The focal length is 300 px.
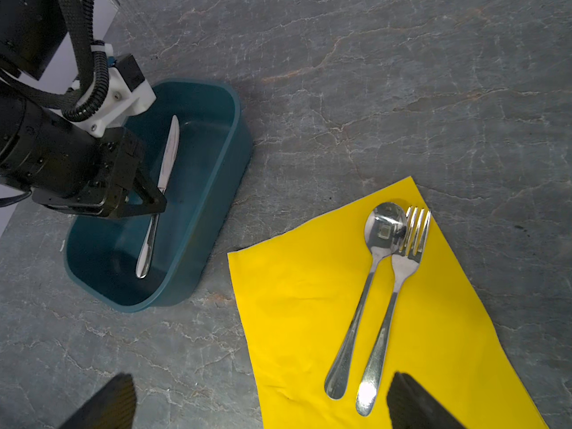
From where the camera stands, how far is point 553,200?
259mm

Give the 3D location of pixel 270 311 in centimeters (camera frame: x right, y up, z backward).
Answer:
(-1.6, -8.8, -28.8)

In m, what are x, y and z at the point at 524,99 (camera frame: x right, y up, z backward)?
(0.213, 0.097, -0.293)

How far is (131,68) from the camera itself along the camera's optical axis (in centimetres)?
27.6

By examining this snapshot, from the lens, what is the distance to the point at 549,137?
0.28m

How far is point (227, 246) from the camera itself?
0.33 m

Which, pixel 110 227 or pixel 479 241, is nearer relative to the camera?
pixel 479 241

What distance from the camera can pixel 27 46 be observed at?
172 mm

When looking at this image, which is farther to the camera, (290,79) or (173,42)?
(173,42)

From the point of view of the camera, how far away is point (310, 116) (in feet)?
1.17

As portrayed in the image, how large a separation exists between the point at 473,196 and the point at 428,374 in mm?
146

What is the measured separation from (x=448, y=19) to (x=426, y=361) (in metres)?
0.33

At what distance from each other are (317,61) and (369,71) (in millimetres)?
68

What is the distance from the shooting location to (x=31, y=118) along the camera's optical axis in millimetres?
188

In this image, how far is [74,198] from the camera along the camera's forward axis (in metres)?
0.23

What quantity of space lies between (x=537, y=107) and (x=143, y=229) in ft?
1.41

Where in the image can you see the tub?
(222,161)

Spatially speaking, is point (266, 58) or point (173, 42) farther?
point (173, 42)

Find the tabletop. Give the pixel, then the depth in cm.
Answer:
[429, 79], 32.7 cm
